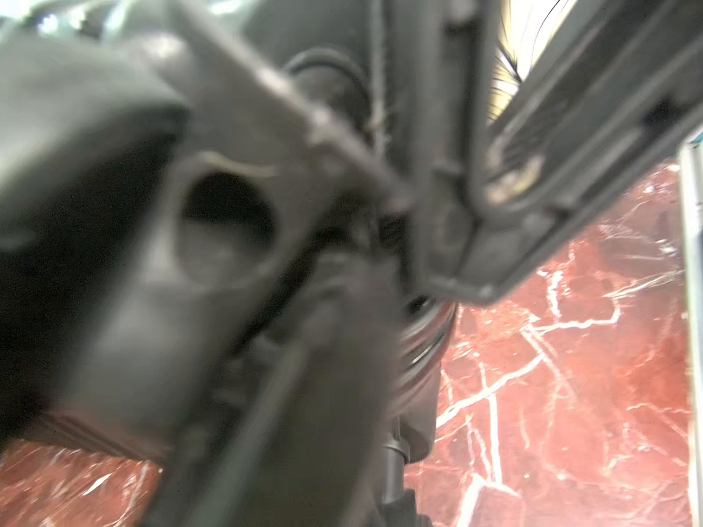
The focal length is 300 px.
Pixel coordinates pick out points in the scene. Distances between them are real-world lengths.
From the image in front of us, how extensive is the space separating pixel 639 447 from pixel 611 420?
1.6 centimetres

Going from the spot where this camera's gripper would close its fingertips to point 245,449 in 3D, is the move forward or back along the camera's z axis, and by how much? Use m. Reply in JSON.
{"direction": "back", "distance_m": 0.049}

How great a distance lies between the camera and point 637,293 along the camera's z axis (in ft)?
0.87

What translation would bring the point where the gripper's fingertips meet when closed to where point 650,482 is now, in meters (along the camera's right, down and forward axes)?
(0.168, 0.061, 0.077)

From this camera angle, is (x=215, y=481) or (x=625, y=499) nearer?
(x=215, y=481)

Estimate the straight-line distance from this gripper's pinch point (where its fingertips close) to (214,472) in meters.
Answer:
0.06

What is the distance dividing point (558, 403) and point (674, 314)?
129 mm

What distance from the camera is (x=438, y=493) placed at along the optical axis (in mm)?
66

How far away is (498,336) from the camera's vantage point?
0.25 meters

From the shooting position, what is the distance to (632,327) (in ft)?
0.80

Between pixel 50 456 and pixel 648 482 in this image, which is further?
pixel 50 456

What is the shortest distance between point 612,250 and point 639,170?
323mm

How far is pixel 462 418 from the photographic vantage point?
20.6 cm

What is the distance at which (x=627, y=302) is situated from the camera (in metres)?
0.26

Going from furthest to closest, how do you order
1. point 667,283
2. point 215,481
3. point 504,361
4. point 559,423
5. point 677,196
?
point 677,196, point 667,283, point 504,361, point 559,423, point 215,481

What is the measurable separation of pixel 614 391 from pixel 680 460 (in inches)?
1.56

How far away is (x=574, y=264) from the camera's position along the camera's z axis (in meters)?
0.30

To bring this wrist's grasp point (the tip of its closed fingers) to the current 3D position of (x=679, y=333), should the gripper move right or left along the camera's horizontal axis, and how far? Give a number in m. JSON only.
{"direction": "right", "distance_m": 0.247}

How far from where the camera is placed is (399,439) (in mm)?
90

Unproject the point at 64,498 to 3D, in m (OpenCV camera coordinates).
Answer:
(-0.201, 0.154, 0.192)

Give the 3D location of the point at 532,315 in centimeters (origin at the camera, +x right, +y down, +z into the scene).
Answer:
(15.2, 4.1, 26.3)

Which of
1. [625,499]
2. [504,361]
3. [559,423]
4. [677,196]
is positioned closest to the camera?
[625,499]

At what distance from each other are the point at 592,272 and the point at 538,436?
6.72 inches

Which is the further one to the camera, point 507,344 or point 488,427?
point 507,344

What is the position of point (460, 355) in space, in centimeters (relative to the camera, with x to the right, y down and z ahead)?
(8.5, 6.8, 24.2)

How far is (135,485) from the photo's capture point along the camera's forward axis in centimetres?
19.4
